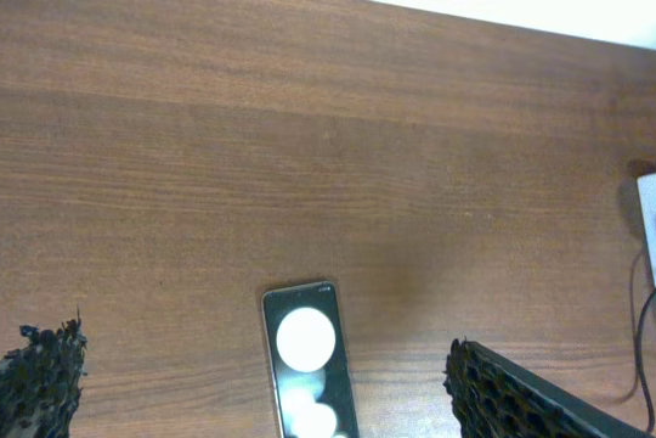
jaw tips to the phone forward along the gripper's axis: 199 mm
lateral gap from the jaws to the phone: right 34 mm
